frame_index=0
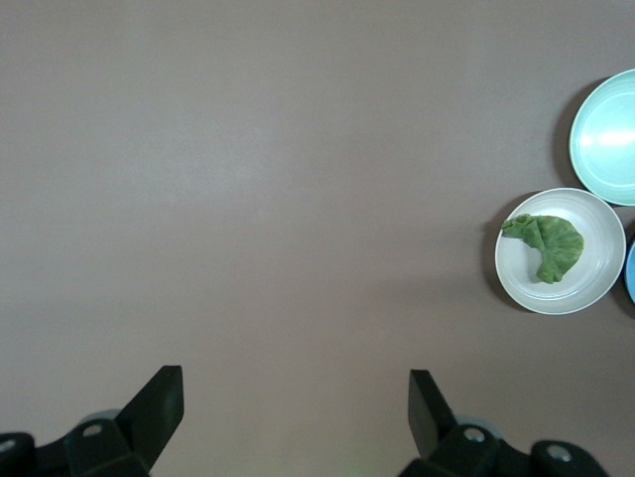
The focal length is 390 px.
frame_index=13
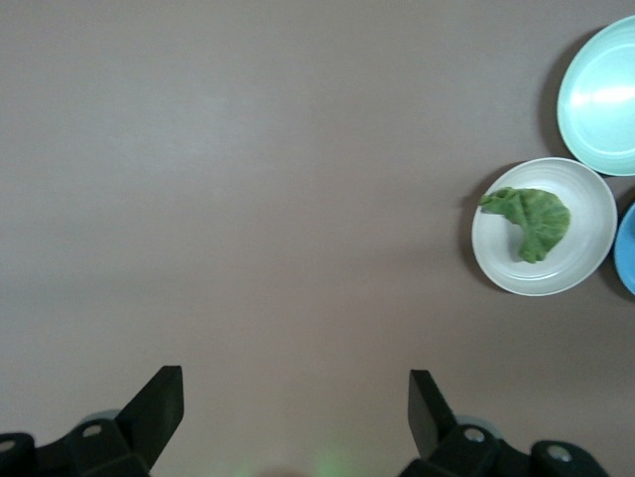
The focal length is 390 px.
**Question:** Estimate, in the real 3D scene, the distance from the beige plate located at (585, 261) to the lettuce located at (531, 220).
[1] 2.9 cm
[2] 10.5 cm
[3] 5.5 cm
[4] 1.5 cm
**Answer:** [2] 10.5 cm

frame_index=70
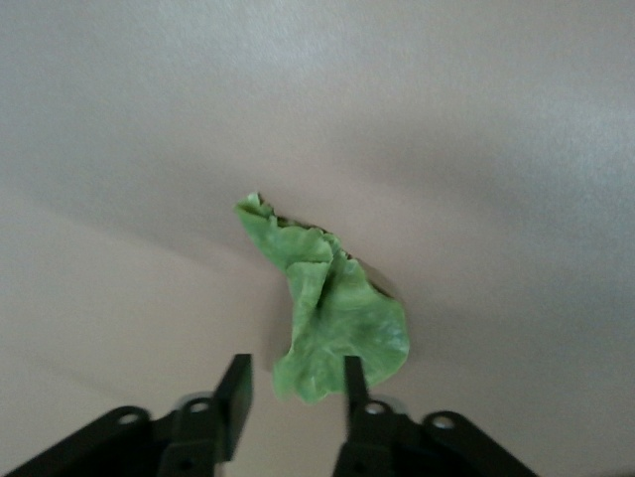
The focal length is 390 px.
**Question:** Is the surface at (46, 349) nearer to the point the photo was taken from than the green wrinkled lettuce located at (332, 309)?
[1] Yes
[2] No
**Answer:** [2] No

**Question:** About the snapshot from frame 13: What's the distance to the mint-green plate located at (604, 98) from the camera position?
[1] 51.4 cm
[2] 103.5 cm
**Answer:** [1] 51.4 cm

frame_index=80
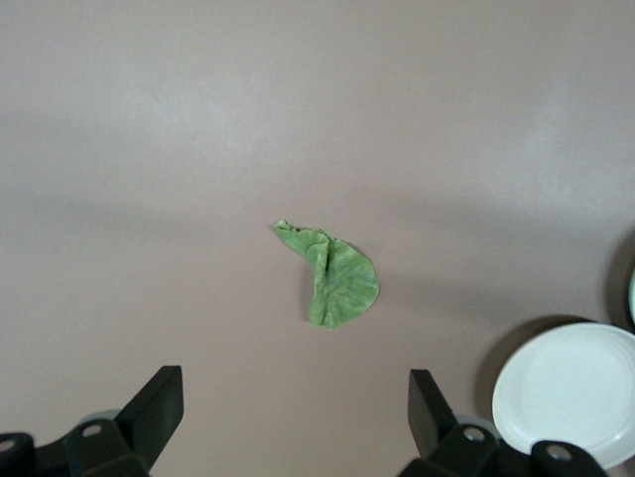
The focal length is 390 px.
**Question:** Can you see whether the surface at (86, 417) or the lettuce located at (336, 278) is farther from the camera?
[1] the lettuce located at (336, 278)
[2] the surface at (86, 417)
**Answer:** [2] the surface at (86, 417)

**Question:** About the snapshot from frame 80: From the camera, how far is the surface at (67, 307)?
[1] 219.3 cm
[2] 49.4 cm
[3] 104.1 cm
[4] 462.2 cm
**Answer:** [2] 49.4 cm

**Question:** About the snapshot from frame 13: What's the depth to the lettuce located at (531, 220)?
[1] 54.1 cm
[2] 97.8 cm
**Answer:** [1] 54.1 cm

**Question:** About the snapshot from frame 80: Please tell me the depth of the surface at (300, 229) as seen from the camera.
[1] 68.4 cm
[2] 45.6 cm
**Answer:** [2] 45.6 cm

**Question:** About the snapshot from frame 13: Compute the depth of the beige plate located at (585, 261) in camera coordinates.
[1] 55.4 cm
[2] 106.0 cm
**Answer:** [1] 55.4 cm

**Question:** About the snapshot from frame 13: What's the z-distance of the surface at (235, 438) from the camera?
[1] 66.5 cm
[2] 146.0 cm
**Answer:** [1] 66.5 cm

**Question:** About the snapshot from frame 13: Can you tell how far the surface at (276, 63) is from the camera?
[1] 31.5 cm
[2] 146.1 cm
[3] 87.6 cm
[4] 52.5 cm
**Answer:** [4] 52.5 cm

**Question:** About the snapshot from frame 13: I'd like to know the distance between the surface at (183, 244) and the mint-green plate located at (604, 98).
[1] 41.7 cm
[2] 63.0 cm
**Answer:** [2] 63.0 cm

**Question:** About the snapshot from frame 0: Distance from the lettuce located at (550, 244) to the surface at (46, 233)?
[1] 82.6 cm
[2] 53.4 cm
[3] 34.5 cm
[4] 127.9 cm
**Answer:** [1] 82.6 cm

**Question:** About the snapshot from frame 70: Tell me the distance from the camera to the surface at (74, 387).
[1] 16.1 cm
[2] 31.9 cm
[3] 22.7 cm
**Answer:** [2] 31.9 cm

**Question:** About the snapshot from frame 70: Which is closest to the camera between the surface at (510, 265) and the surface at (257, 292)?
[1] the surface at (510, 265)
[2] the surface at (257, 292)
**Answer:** [1] the surface at (510, 265)

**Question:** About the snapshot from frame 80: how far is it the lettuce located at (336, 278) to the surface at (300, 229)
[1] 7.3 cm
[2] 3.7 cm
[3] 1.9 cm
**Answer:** [1] 7.3 cm

